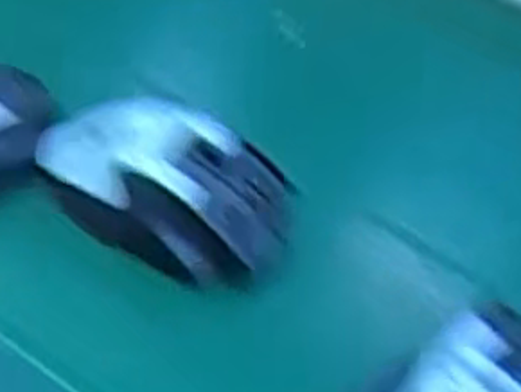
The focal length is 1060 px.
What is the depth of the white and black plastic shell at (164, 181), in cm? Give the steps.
Opposite edges: (48, 130), (283, 251)
Physical span ≈ 12.0 cm
Span in the image = √((283 - 48)² + (251 - 130)²) = 264 px
Depth = focal length × physical span / span in the image = 1060 × 12.0 / 264 = 48.2 cm
